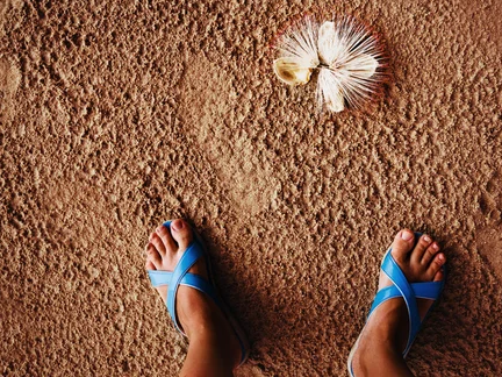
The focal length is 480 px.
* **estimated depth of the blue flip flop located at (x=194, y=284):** 680 mm
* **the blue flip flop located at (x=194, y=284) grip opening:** 82 mm
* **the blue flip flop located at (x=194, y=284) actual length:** 225 mm
